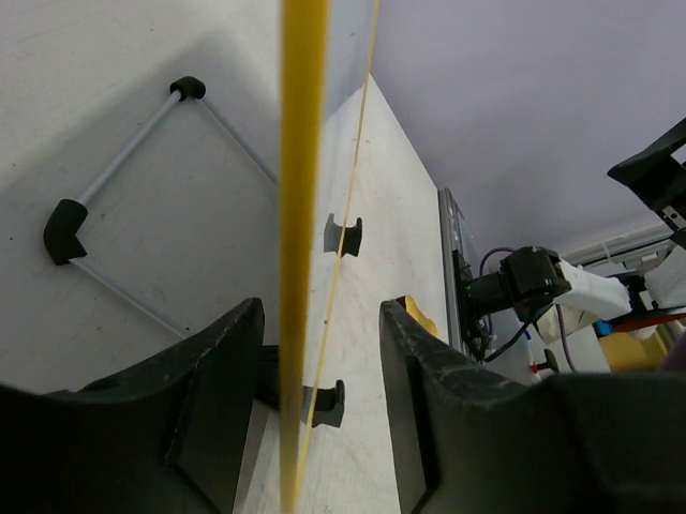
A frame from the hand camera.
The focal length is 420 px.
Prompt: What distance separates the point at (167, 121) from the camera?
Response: 23.6 centimetres.

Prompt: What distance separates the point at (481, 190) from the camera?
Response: 87.3 centimetres.

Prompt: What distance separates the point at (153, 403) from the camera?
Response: 6.4 centimetres.

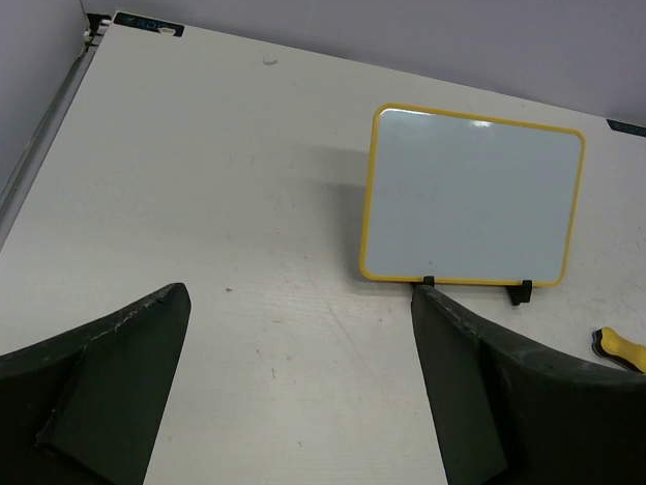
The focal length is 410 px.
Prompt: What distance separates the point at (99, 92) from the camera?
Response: 58.0 centimetres.

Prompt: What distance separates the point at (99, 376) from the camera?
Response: 8.9 centimetres.

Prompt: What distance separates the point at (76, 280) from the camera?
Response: 43.7 centimetres.

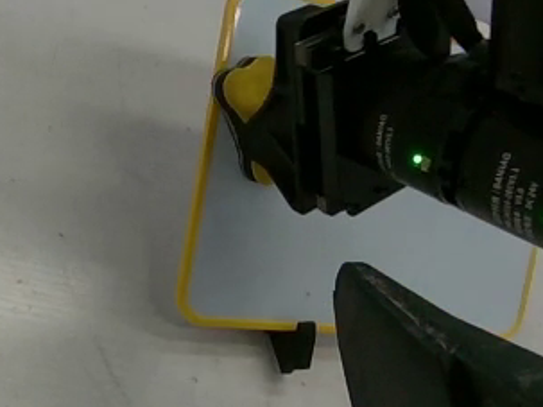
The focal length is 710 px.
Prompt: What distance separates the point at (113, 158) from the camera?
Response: 48.2 centimetres.

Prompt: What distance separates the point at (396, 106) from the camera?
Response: 30.0 centimetres.

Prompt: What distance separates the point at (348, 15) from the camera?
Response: 29.8 centimetres.

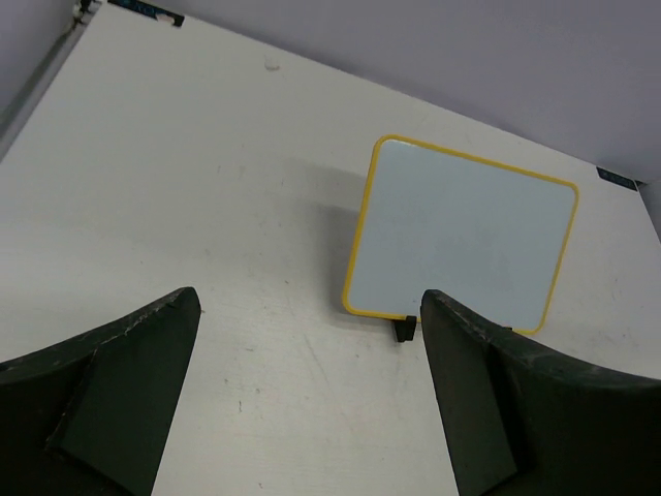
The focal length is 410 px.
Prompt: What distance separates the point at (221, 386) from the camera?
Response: 41.7 centimetres.

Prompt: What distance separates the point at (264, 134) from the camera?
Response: 59.3 centimetres.

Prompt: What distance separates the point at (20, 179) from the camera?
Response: 44.7 centimetres.

